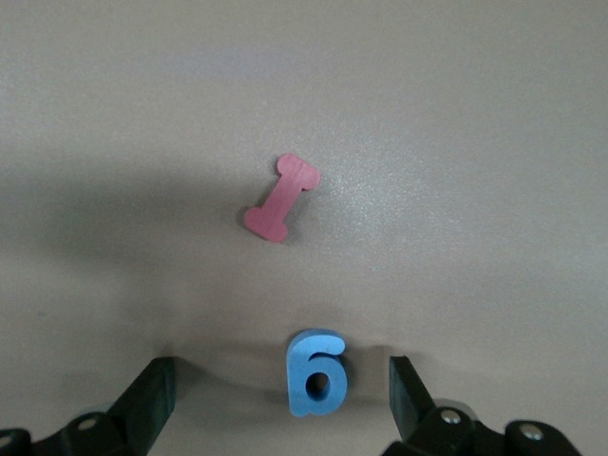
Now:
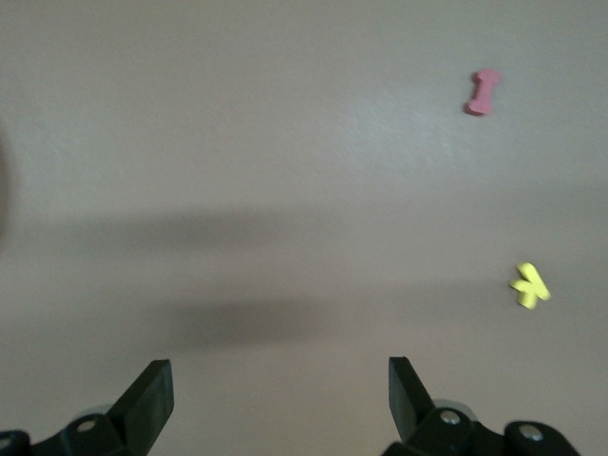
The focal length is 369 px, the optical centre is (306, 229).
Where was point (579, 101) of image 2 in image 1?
[450, 266]
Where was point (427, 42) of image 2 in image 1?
[201, 63]
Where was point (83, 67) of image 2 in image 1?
out of view
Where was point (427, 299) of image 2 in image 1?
out of view
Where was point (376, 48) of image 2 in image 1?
[94, 38]
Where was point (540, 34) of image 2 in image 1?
[413, 127]
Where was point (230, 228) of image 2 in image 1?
out of view
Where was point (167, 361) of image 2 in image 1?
on the gripper
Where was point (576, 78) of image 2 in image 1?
[455, 225]
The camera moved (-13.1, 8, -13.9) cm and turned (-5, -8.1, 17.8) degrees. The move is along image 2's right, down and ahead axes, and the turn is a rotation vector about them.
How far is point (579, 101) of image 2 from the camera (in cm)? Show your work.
Match in image 1: (450, 266)
Lens distortion: small
With the camera's turn undone = (450, 266) rotated by (5, 8.1, -17.8) degrees = (513, 178)
Parallax in y = 178 - 101 = 77 px
Pixels from centre = 178 - 229 = -51 px
Depth = (focal length * move down - pixels from centre * move ahead) / parallax = (369 * 8 - (-51) * (-13.9)) / 77 = (2952 - 708.9) / 77 = 2243.1 / 77 = 29.1 cm
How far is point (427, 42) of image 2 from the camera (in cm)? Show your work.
Match in image 1: (201, 63)
Lens distortion: small
With the camera's turn undone = (201, 63) rotated by (5, 8.1, -17.8) degrees = (202, 63)
Parallax in x = 202 - 427 = -225 px
Pixels from centre = 202 - 306 = -104 px
Depth = (focal length * move right - pixels from centre * move ahead) / parallax = (369 * (-13.1) - (-104) * (-13.9)) / (-225) = (-4833.9 - 1445.6) / (-225) = -6279.5 / (-225) = 27.9 cm
